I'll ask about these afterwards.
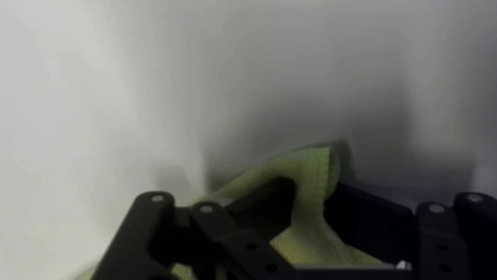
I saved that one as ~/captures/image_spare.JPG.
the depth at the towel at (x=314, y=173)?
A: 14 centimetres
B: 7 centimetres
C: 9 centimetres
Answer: A
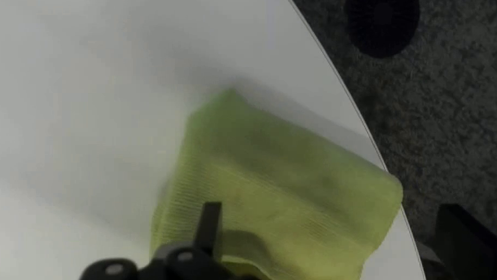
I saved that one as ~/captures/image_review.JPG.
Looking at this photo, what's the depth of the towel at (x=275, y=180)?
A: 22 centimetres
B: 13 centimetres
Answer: A
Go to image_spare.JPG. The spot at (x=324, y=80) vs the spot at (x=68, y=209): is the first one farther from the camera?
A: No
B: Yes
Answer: A
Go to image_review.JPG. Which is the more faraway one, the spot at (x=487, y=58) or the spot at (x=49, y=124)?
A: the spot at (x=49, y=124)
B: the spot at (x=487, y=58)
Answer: B
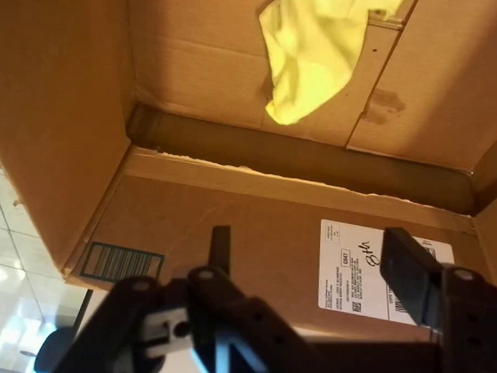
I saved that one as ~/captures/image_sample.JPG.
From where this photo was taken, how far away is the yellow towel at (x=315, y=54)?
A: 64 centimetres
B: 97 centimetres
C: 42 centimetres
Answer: C
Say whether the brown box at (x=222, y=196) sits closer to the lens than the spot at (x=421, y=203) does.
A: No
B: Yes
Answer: B
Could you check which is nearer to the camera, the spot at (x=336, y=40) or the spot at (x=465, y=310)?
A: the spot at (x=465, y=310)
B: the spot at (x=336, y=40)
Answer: A
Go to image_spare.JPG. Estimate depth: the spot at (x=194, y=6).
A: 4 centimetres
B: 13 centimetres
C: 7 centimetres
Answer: B
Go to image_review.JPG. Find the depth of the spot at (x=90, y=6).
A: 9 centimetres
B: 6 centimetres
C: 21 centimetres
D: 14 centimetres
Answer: C
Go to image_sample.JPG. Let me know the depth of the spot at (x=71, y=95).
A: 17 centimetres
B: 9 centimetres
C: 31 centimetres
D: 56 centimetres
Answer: C
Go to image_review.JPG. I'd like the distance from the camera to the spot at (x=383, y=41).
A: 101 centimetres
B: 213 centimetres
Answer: A
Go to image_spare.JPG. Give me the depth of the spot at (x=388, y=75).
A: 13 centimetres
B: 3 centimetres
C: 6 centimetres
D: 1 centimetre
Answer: A
